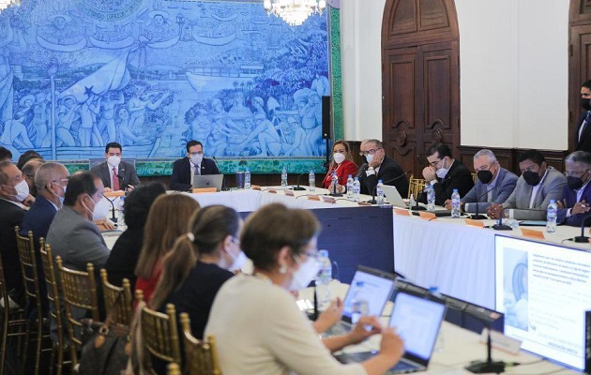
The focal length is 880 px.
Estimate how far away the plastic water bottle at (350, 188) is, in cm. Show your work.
Edge pixels: (350, 174), (349, 199)
Real size ≈ 23.7 cm
Size in the image = √((350 − 349)² + (199 − 174)²) = 25 px
Distance from the camera = focal length × real size / size in the image = 880 × 23.7 / 25 = 834.2 cm
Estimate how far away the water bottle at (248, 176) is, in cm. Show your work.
Edge pixels: (247, 167), (247, 188)
Real size ≈ 23.6 cm
Size in the image = 188 − 167 = 21 px
Distance from the camera = focal length × real size / size in the image = 880 × 23.6 / 21 = 989.0 cm
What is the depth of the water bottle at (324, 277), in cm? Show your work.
Edge pixels: (322, 249), (321, 311)
Real size ≈ 28.0 cm
Size in the image = √((322 − 321)² + (311 − 249)²) = 62 px
Distance from the camera = focal length × real size / size in the image = 880 × 28.0 / 62 = 397.4 cm
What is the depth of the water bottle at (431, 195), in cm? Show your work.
Edge pixels: (430, 183), (431, 210)
Real size ≈ 22.6 cm
Size in the image = √((431 − 430)² + (210 − 183)²) = 27 px
Distance from the camera = focal length × real size / size in the image = 880 × 22.6 / 27 = 736.6 cm
